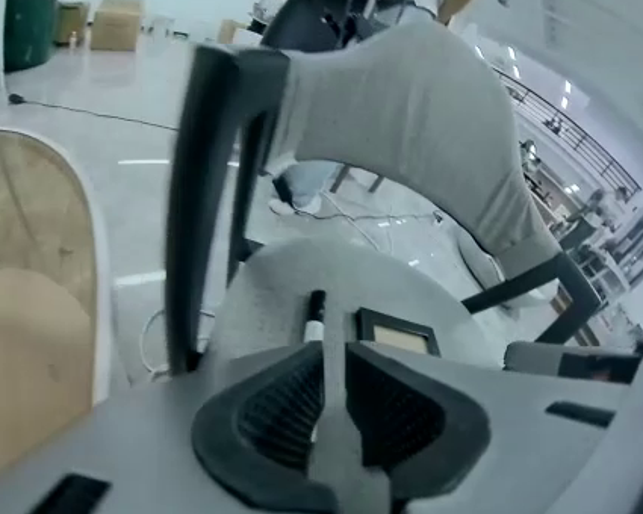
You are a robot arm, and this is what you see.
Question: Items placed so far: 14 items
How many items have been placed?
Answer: 14 items

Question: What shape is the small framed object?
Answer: rectangular

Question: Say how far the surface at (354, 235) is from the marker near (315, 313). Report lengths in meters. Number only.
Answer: 0.977

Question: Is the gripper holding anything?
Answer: no, it's empty

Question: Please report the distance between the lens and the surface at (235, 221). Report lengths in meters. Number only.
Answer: 0.248

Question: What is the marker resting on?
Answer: a chair seat

